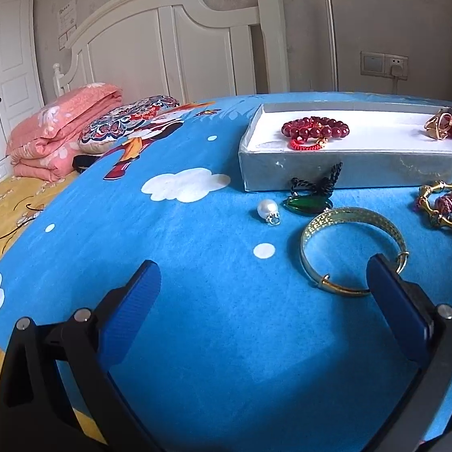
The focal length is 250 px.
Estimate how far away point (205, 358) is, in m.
0.090
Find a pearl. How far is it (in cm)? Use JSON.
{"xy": [267, 208], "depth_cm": 16.3}
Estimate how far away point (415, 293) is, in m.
0.072
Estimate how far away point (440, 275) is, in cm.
10.8
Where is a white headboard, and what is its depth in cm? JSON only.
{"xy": [155, 40], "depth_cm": 86.3}
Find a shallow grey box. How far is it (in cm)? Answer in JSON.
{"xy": [265, 170], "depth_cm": 18.5}
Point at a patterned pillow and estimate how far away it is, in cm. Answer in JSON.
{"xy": [119, 122], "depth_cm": 62.5}
